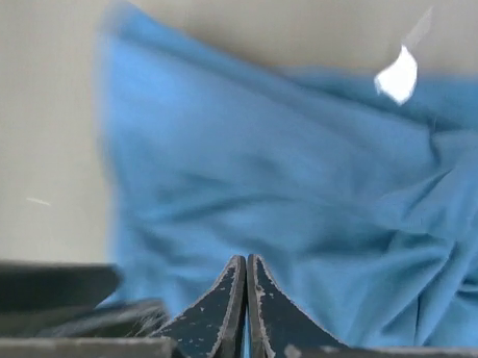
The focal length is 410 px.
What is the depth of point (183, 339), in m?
0.07
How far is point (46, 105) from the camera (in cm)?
30.9
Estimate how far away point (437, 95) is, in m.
0.21
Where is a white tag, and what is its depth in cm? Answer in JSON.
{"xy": [397, 81], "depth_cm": 22.1}
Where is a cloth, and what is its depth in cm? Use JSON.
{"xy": [425, 220], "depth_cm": 19.4}
